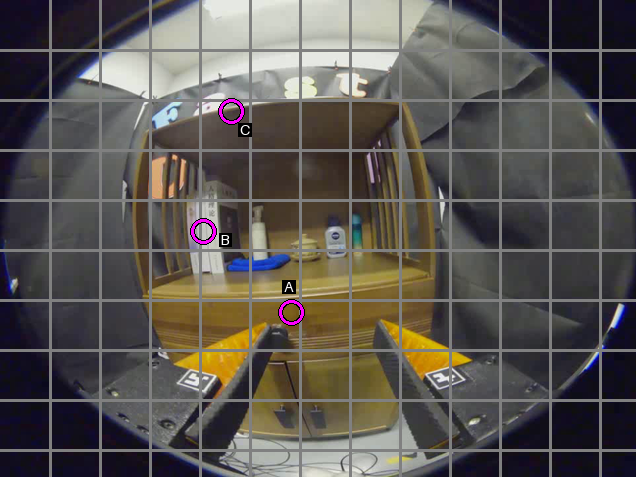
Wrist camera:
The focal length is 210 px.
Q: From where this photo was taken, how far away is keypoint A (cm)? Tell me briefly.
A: The camera is 31.2 cm from keypoint A.
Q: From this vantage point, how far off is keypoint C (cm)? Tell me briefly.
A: Its depth is about 29.8 cm.
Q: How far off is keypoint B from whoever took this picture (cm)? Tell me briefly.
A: Somewhere near 49.6 cm.
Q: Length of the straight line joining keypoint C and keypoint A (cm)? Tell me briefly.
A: Roughly 41.7 cm.
